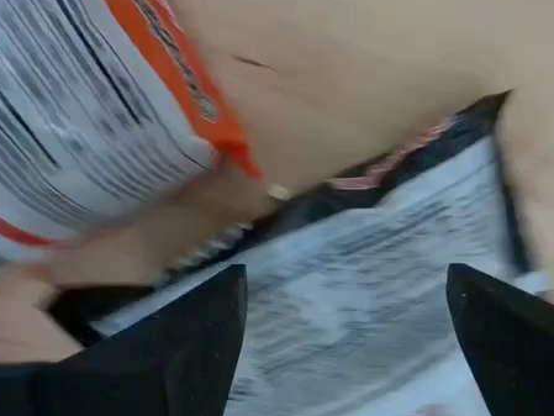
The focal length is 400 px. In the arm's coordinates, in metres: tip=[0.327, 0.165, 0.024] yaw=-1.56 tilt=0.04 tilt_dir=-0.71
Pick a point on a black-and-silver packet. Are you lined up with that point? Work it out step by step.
Black-and-silver packet: pixel (379, 282)
Where the gripper would land: (345, 242)
Gap right in the image ≈ 0.012 m
Gap up in the image ≈ -0.015 m
Image right, in the arm's axes = (cos(yaw), sin(yaw)) = (cos(-1.56), sin(-1.56)) = (0.011, -1.000)
Image up, in the arm's axes = (-sin(yaw), cos(yaw)) = (1.000, 0.011)
Move = gap right · image right + gap up · image up = 0.012 · (0.011, -1.000) + (-0.015) · (1.000, 0.011) = (-0.015, -0.012) m
Goal = tip + move = (0.327, 0.165) + (-0.015, -0.012) = (0.312, 0.153) m
Distance to move = √((-0.015)² + (-0.012)²) = 0.019 m
Lined up (within 0.02 m)? 0.019 < 0.02, so yes
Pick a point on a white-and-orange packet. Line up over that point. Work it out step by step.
White-and-orange packet: pixel (58, 121)
Where the gripper would land: (345, 242)
Gap right in the image ≈ -0.072 m
Gap up in the image ≈ 0.042 m
Image right, in the arm's axes = (cos(yaw), sin(yaw)) = (cos(-1.56), sin(-1.56)) = (0.011, -1.000)
Image up, in the arm's axes = (-sin(yaw), cos(yaw)) = (1.000, 0.011)
Move = gap right · image right + gap up · image up = -0.072 · (0.011, -1.000) + 0.042 · (1.000, 0.011) = (0.041, 0.072) m
Goal = tip + move = (0.327, 0.165) + (0.041, 0.072) = (0.368, 0.237) m
Distance to move = √(0.041² + 0.072²) = 0.083 m
Lined up before moving (within 0.02 m)? 0.083 ≥ 0.02, so no
